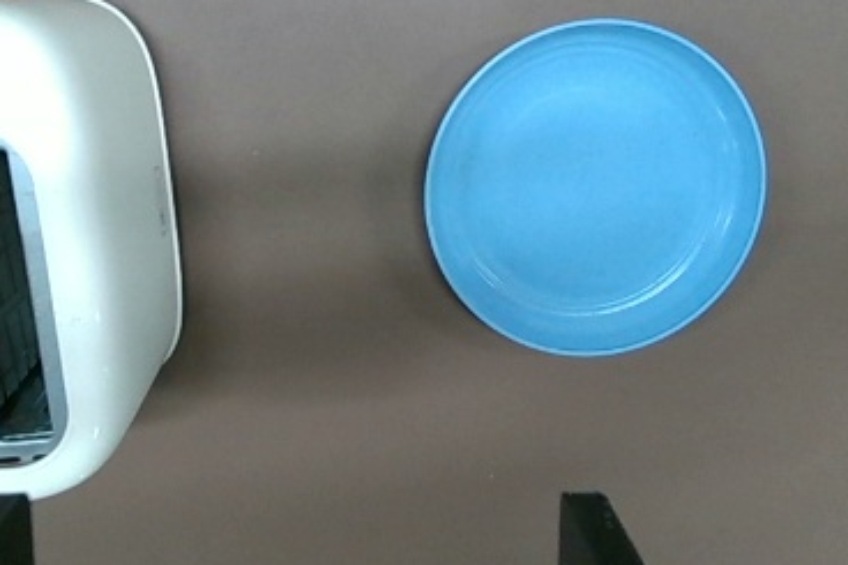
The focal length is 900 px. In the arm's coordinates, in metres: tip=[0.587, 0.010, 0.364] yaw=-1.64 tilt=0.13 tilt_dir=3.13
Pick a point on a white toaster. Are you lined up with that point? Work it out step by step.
White toaster: at (72, 139)
Where the gripper would land: (332, 142)
Gap right in the image ≈ -0.104 m
Gap up in the image ≈ 0.033 m
Image right, in the arm's axes = (cos(yaw), sin(yaw)) = (cos(-1.64), sin(-1.64)) = (-0.069, -0.998)
Image up, in the arm's axes = (-sin(yaw), cos(yaw)) = (0.998, -0.069)
Move = gap right × image right + gap up × image up = -0.104 × (-0.069, -0.998) + 0.033 × (0.998, -0.069) = (0.040, 0.102) m
Goal = tip + move = (0.587, 0.010) + (0.040, 0.102) = (0.627, 0.112) m
Length of the move = √(0.040² + 0.102²) = 0.110 m
Lined up (within 0.02 m)? 0.110 ≥ 0.02, so no
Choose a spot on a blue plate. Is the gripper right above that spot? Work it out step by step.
Blue plate: at (600, 187)
Where the gripper would land: (332, 142)
Gap right in the image ≈ 0.158 m
Gap up in the image ≈ -0.030 m
Image right, in the arm's axes = (cos(yaw), sin(yaw)) = (cos(-1.64), sin(-1.64)) = (-0.069, -0.998)
Image up, in the arm's axes = (-sin(yaw), cos(yaw)) = (0.998, -0.069)
Move = gap right × image right + gap up × image up = 0.158 × (-0.069, -0.998) + (-0.030) × (0.998, -0.069) = (-0.041, -0.156) m
Goal = tip + move = (0.587, 0.010) + (-0.041, -0.156) = (0.546, -0.146) m
Length of the move = √((-0.041)² + (-0.156)²) = 0.161 m
Lined up (within 0.02 m)? 0.161 ≥ 0.02, so no
